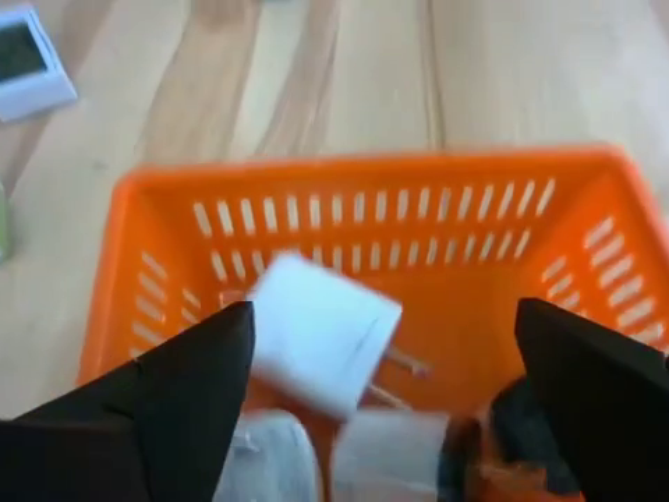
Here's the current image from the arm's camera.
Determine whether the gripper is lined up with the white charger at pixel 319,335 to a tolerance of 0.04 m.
Yes.
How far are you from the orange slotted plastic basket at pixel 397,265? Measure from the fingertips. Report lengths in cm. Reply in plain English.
The gap from the gripper tips to the orange slotted plastic basket at pixel 397,265 is around 6.4 cm.
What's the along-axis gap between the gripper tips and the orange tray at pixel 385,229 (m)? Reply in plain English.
The orange tray at pixel 385,229 lies ahead of the gripper tips, along the gripper axis, by 0.051 m.
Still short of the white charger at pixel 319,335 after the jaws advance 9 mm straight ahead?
Yes.
